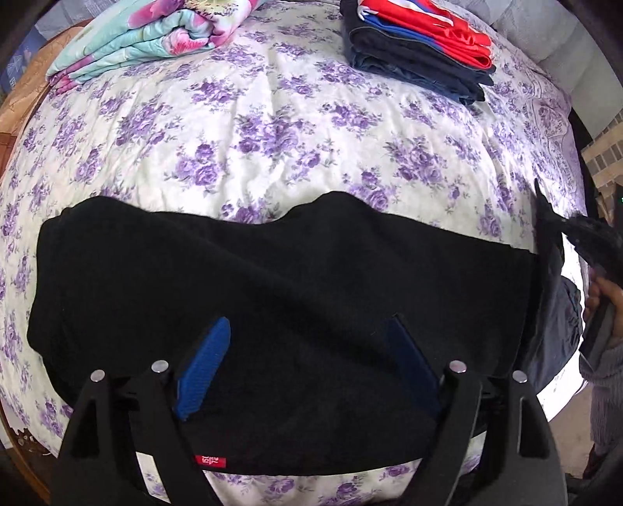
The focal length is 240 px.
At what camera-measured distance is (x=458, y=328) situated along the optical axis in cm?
17.1

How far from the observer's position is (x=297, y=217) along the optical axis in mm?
171

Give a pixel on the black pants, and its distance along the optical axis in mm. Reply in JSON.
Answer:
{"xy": [272, 295], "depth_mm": 153}

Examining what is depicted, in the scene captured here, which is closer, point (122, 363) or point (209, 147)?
point (122, 363)

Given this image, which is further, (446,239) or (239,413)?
(446,239)

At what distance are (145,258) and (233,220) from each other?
75mm

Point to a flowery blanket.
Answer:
(148, 35)

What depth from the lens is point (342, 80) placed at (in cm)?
25.1

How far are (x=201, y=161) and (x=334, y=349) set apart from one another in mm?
184

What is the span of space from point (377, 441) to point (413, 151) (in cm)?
28.2

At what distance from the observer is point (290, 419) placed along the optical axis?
13.5cm

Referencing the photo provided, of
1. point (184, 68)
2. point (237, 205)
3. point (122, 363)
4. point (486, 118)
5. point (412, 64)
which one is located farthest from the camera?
point (486, 118)

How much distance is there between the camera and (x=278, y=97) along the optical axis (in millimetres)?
220

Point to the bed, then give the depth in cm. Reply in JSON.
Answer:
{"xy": [272, 129], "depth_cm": 20.8}

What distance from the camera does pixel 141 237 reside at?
0.435 ft

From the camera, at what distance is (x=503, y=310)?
185 mm

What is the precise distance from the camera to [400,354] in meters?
0.09

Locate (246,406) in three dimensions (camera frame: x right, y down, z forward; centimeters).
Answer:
(-4.1, 10.0, 13.2)

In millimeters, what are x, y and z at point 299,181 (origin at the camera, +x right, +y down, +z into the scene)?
(-8, -64, 199)

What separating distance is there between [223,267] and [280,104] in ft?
0.61

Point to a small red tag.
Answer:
(210, 461)
